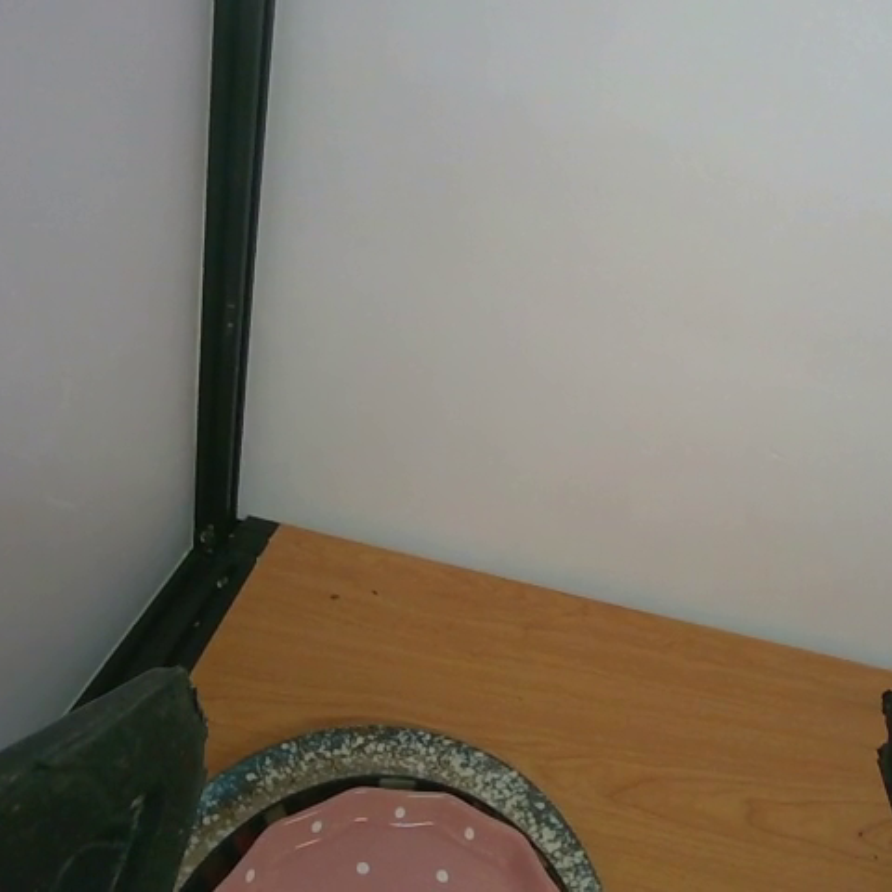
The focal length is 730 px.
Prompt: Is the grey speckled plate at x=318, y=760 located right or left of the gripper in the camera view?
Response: left

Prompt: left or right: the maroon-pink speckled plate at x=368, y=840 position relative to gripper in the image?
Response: left

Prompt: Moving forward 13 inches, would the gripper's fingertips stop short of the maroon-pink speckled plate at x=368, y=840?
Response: no

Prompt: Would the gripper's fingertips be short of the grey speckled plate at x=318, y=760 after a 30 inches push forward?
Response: no

